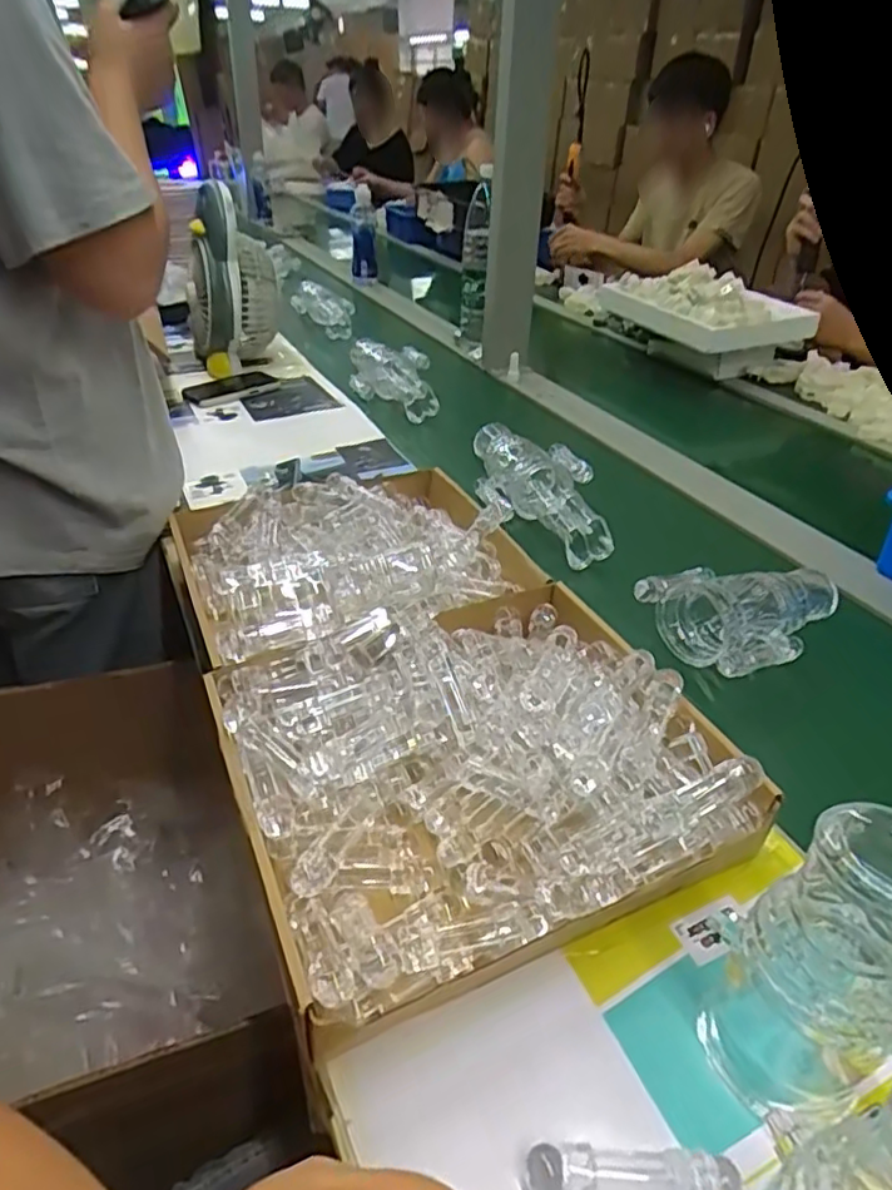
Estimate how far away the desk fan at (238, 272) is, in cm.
125.5
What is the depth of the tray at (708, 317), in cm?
136.4
